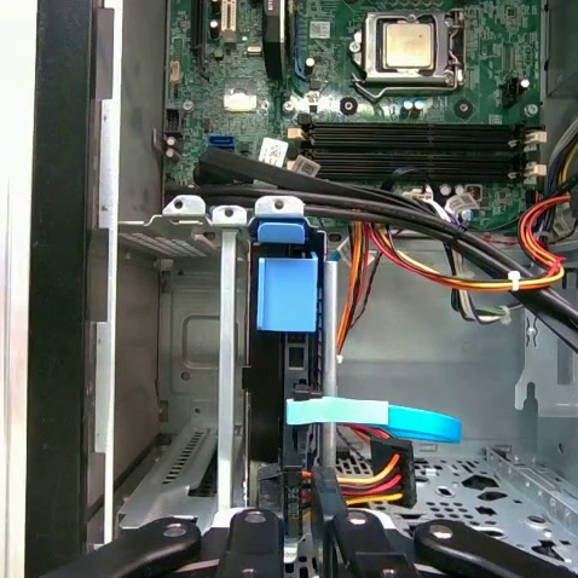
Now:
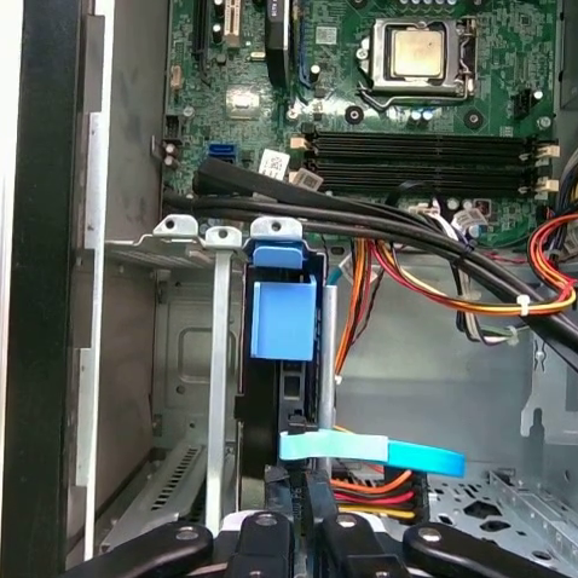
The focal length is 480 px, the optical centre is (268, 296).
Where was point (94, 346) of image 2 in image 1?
[110, 320]
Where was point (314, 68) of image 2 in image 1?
[309, 61]
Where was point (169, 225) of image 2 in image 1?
[178, 205]
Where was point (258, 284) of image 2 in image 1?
[262, 260]
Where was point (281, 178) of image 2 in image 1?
[280, 165]
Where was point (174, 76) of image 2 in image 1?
[173, 71]
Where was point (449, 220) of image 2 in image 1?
[442, 205]
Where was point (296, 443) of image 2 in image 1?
[302, 408]
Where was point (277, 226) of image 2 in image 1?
[280, 204]
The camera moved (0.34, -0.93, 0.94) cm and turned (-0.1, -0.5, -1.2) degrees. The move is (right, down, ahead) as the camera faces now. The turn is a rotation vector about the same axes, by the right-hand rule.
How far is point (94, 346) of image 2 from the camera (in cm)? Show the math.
Same point in image 1: (110, 320)
Lens distortion: small
Without the rotation = (110, 320) rotated by (0.1, 0.5, 1.2) degrees = (114, 316)
Shift in y = 316 − 346 = -30 px
Pixels from centre = 316 − 296 = 20 px
Depth = (focal length × move down − pixels from centre × move ahead) / shift = (480 × (-0.93) − 20 × 0.94) / (-30) = (-446.4 − 18.8) / (-30) = -465.2 / (-30) = 15.5 cm
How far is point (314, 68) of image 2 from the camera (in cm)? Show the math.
Same point in image 1: (309, 61)
Lens distortion: small
Without the rotation = (309, 61) rotated by (0.1, 0.5, 1.2) degrees = (318, 61)
Shift in y = 61 − 68 = -7 px, too small to triangulate
Estimated depth ≈ 29.5 cm
